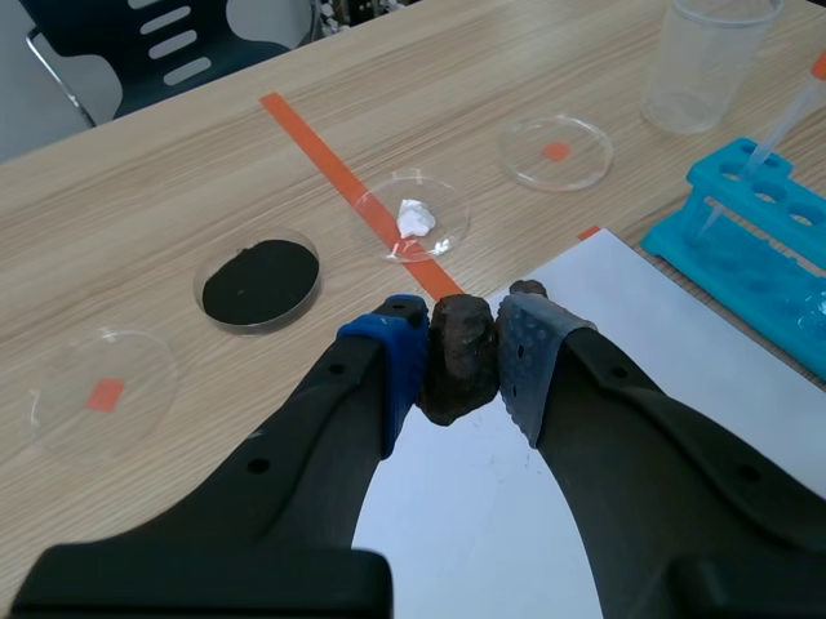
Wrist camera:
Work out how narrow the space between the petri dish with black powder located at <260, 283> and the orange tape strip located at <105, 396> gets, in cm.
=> 6.6
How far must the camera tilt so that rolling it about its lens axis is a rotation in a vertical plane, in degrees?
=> 54
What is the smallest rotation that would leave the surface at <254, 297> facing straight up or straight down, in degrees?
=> 2
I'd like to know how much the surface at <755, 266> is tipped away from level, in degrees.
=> 1
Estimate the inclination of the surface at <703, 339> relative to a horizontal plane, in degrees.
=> 0
